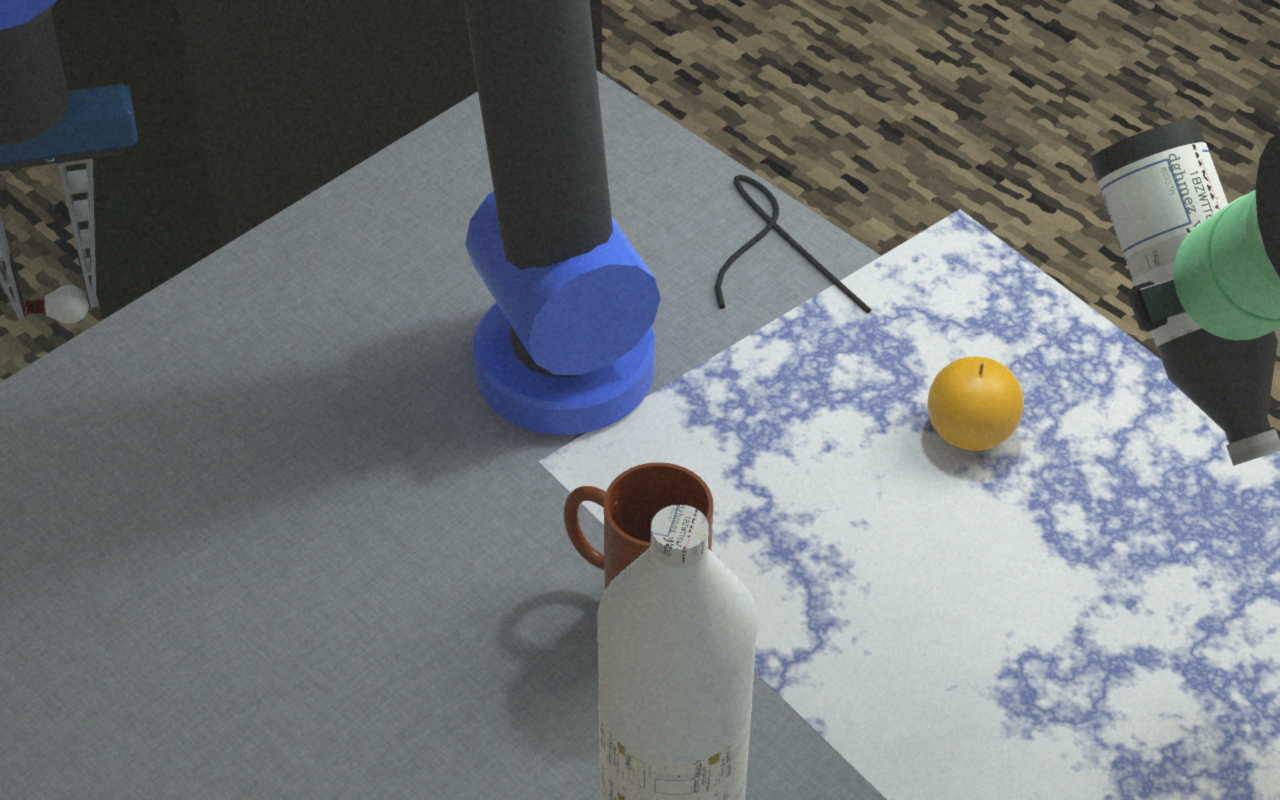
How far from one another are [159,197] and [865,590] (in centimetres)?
128.1

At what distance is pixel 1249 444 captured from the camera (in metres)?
1.291

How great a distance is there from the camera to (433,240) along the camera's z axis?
5.739 ft

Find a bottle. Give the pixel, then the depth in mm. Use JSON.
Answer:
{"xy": [1151, 231], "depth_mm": 1294}

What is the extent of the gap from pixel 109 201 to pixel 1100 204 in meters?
1.401

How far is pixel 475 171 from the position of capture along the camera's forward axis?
1804mm

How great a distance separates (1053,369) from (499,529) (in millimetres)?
438

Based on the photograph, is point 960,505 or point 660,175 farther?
point 660,175

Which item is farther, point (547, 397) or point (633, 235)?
point (633, 235)

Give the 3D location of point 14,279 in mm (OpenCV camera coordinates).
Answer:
(-384, -74, 1354)

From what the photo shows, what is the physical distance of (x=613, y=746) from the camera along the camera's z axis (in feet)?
4.127

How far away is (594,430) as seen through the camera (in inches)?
63.54

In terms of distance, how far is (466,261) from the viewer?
5.686ft

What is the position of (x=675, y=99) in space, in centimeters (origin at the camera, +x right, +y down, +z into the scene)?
(5.3, -45.3, 332.5)

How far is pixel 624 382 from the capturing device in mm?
1598

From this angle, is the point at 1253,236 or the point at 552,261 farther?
the point at 552,261

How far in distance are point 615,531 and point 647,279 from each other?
21.6 centimetres

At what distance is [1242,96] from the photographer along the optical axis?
10.942 feet
